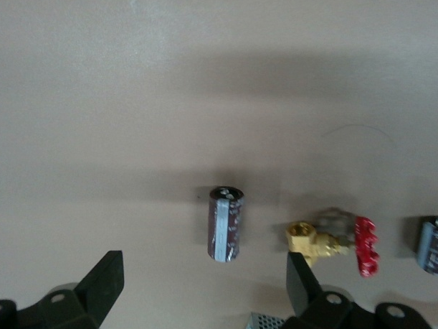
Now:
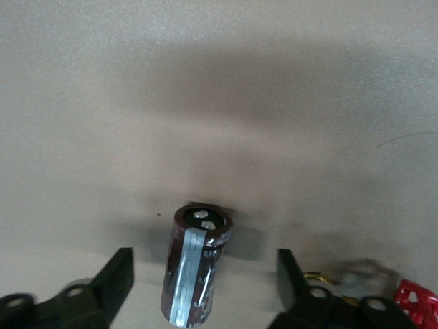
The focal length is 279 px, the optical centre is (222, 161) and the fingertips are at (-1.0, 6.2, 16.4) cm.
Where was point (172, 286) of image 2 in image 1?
[213, 236]
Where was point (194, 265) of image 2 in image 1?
[225, 220]
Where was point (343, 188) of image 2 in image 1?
[307, 164]
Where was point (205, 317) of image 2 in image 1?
[236, 254]
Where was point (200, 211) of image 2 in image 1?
[224, 190]
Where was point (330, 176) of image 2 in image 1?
[298, 158]
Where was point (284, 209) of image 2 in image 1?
[274, 182]
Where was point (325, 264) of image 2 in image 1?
[306, 214]
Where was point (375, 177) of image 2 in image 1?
[324, 155]
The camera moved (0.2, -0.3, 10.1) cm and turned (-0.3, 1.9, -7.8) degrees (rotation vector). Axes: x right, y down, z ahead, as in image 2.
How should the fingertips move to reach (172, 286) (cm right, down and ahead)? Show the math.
Match in image 1: (213, 236)
Lens distortion: small
With the camera's turn undone = (213, 236) rotated by (0.3, -1.9, 7.8) degrees = (194, 232)
Shift in y = 232 - 286 = -54 px
Pixels from centre = 232 - 161 = 71 px
Depth = (focal length * move down - pixels from centre * move ahead) / shift = (279 * (-0.3) - 71 * 10.1) / (-54) = (-83.7 - 717.1) / (-54) = -800.8 / (-54) = 14.8 cm
Right of the camera = (x - centre x) * depth / focal length = (172 - 222) * 14.8 / 279 = -2.7 cm
Down from the camera = (y - centre y) * depth / focal length = (286 - 161) * 14.8 / 279 = 6.6 cm
Offset = (right, down, depth) - fingertips = (-2.7, 6.6, 14.8) - (-1.0, 6.2, 16.4) = (-1.7, 0.4, -1.6) cm
Is that point where the fingertips would close? yes
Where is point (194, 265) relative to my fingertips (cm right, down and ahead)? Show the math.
Match in image 1: (225, 220)
Lens distortion: small
With the camera's turn undone = (225, 220) rotated by (0.3, -1.9, 7.8) degrees = (208, 218)
Shift in y = 218 - 265 = -47 px
Pixels from centre = 218 - 161 = 57 px
Depth = (focal length * move down - pixels from centre * move ahead) / shift = (279 * (-0.3) - 57 * 10.1) / (-47) = (-83.7 - 575.7) / (-47) = -659.4 / (-47) = 14.0 cm
Right of the camera = (x - centre x) * depth / focal length = (194 - 222) * 14.0 / 279 = -1.4 cm
Down from the camera = (y - centre y) * depth / focal length = (265 - 161) * 14.0 / 279 = 5.2 cm
Offset = (right, down, depth) - fingertips = (-1.4, 5.2, 14.0) - (-1.0, 6.2, 16.4) = (-0.4, -1.0, -2.4) cm
Is that point where the fingertips would close? maybe
